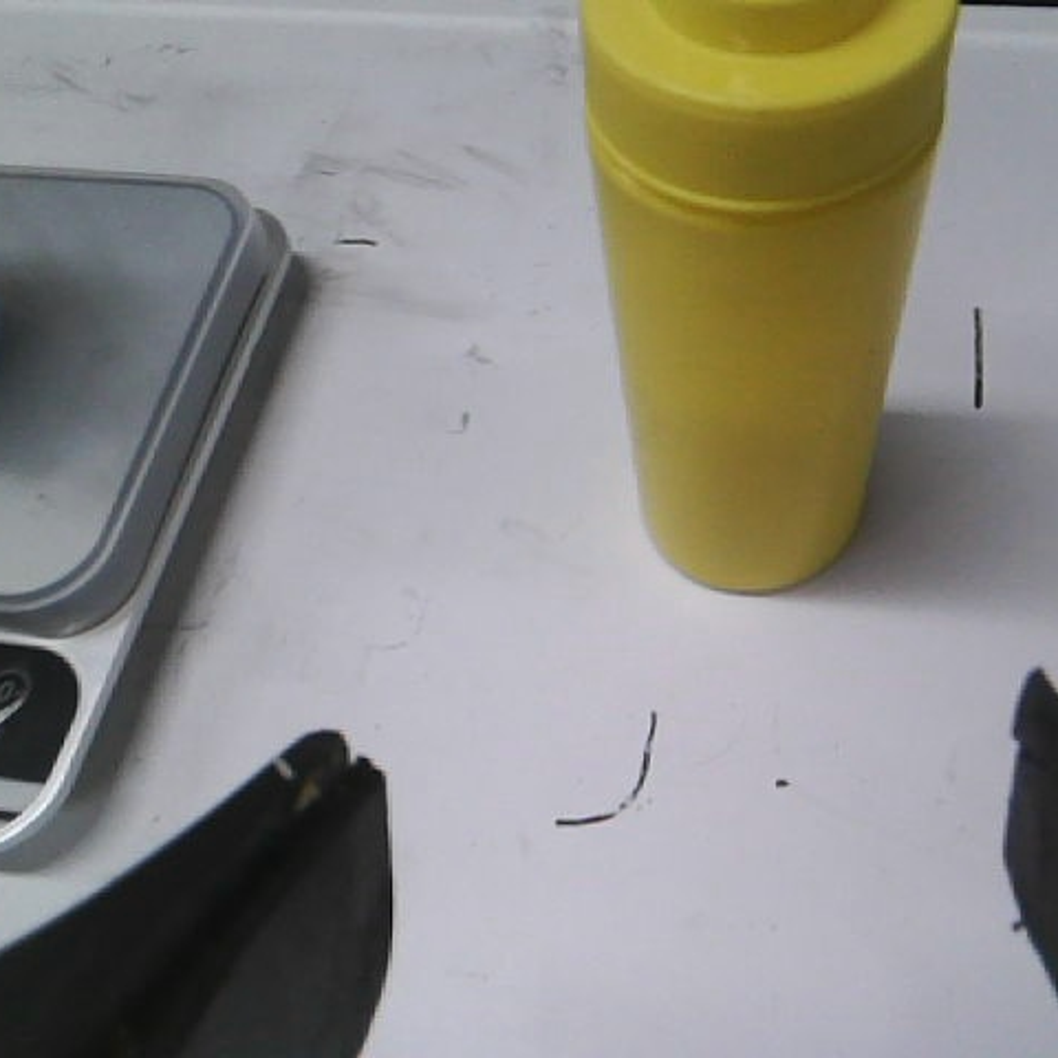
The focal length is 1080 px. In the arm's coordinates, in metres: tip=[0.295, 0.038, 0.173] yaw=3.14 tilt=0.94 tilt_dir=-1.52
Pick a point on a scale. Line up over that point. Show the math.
Scale: pixel (148, 292)
Spot straight below the gripper: (746, 1016)
Error right in the picture ≈ -0.160 m
Error up in the picture ≈ 0.186 m
Picture right, in the arm's axes = (cos(yaw), sin(yaw)) = (cos(3.14), sin(3.14)) = (-1.000, 0.002)
Picture up, in the arm's axes = (-sin(yaw), cos(yaw)) = (-0.002, -1.000)
Move = error right * picture right + error up * picture up = -0.160 * (-1.000, 0.002) + 0.186 * (-0.002, -1.000) = (0.160, -0.186) m
Target = tip + move = (0.295, 0.038) + (0.160, -0.186) = (0.455, -0.148) m
Length of the move = sqrt(0.160^2 + (-0.186)^2) = 0.245 m
Lined up already (within 0.02 m)? 0.245 >= 0.02, so no
